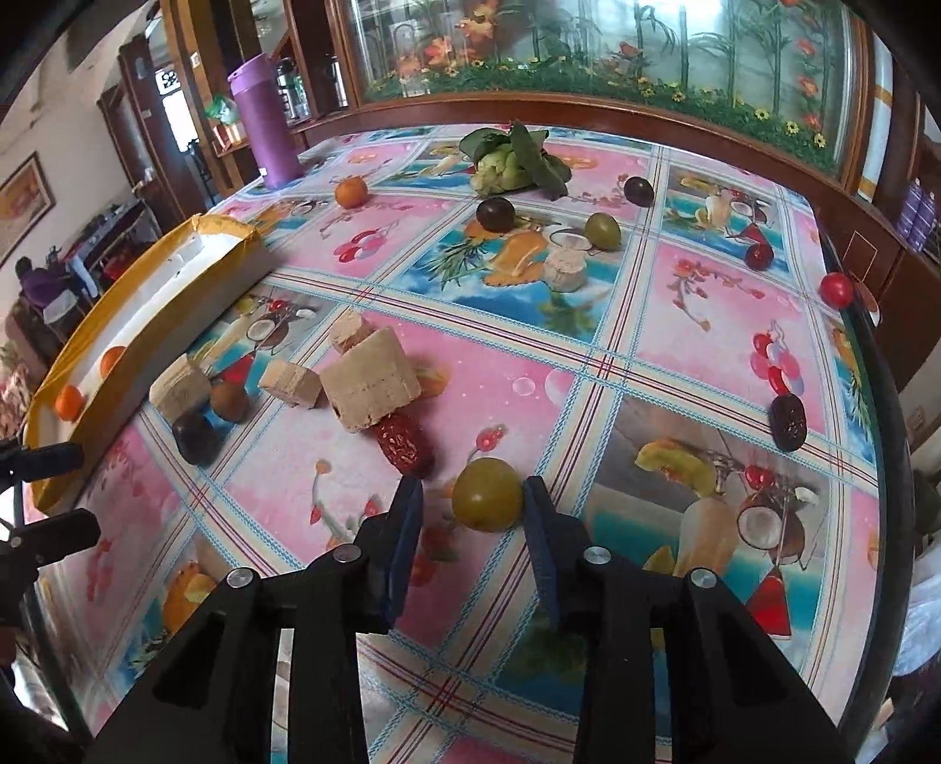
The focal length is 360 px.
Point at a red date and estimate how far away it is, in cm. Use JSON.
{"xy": [406, 444], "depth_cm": 12.7}
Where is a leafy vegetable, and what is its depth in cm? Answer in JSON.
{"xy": [512, 158], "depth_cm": 25.7}
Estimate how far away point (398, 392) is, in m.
0.134
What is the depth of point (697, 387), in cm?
14.6
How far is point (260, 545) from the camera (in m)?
0.124
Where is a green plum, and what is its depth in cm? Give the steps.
Location: (486, 493)
Opposite edges: (487, 457), (487, 532)
Apparent span = 532 − 457 = 75 px
True span ≈ 2.5 cm
Distance from the camera = focal length × true span ÷ apparent span = 360 × 2.5 ÷ 75 = 12.0 cm
